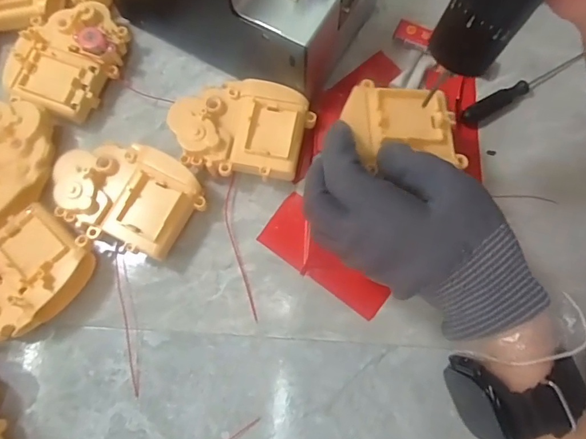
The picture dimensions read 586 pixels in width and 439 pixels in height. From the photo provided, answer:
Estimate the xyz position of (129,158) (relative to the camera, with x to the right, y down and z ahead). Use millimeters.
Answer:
(-118, -45, 324)

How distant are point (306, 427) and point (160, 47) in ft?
1.05

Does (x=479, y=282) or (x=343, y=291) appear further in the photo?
(x=343, y=291)

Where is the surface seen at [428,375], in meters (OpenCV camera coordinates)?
(0.091, 0.105, 0.303)

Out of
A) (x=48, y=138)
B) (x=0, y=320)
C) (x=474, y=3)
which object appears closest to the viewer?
(x=474, y=3)

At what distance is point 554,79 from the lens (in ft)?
1.18

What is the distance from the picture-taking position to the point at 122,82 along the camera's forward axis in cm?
37.2

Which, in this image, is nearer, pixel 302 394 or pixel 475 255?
pixel 475 255

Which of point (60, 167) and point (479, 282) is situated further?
point (60, 167)

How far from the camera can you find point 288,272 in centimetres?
32.5

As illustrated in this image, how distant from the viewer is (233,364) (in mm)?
309

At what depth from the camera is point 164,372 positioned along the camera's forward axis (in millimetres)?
308

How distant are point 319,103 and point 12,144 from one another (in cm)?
22.9

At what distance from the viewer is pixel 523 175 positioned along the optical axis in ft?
1.12

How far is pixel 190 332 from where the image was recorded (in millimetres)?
316

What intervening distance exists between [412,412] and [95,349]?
22.0 cm

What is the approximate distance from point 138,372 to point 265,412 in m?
0.09

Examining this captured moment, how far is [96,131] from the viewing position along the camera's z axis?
0.36 metres

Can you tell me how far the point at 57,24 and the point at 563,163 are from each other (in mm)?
410

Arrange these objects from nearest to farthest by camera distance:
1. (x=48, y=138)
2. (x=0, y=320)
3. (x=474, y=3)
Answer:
(x=474, y=3) → (x=0, y=320) → (x=48, y=138)

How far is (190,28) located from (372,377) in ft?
1.03

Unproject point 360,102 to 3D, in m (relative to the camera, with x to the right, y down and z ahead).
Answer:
(0.042, -0.072, 0.276)

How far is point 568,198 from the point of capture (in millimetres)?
333
